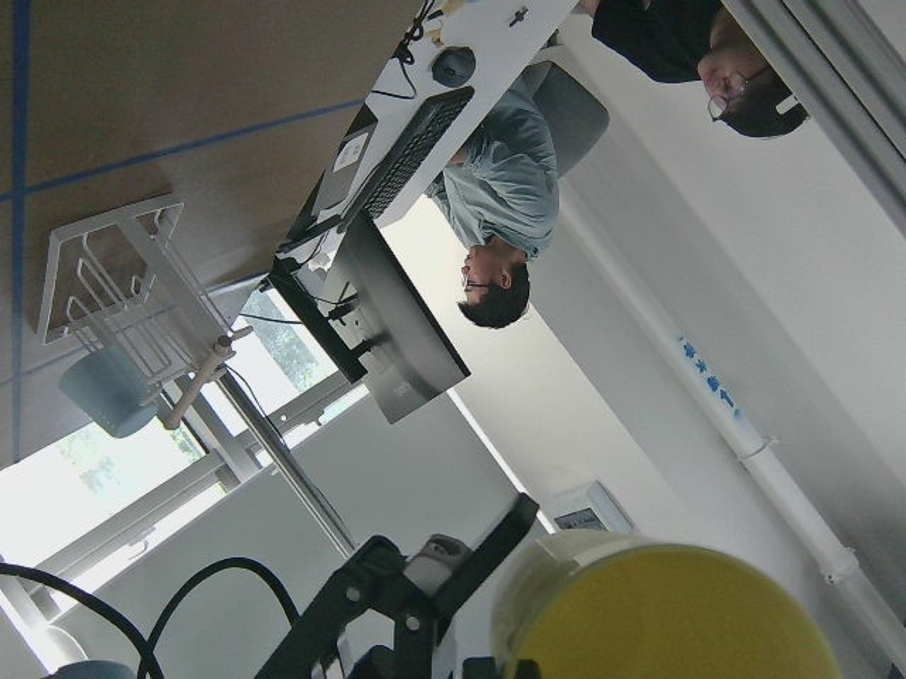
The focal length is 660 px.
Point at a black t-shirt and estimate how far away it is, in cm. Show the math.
Location: (666, 36)
Opposite edges: (602, 41), (708, 41)
Size in the image = 708 - 602 = 106 px
True size ≈ 26.9 cm
Distance from the camera = focal length * true size / size in the image = 660 * 26.9 / 106 = 167.5 cm
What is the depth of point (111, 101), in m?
0.504
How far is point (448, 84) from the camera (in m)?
1.123
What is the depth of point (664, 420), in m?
2.471
